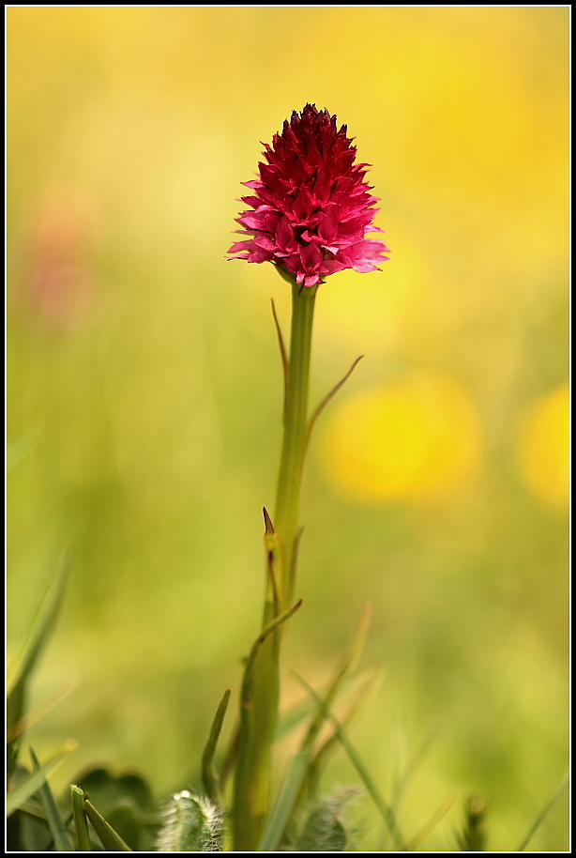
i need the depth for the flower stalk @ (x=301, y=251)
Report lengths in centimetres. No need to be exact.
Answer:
12
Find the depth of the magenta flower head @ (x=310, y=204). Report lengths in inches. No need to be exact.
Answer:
5
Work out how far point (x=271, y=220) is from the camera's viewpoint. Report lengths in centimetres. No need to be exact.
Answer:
13
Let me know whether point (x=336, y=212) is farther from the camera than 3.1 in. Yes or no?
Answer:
Yes
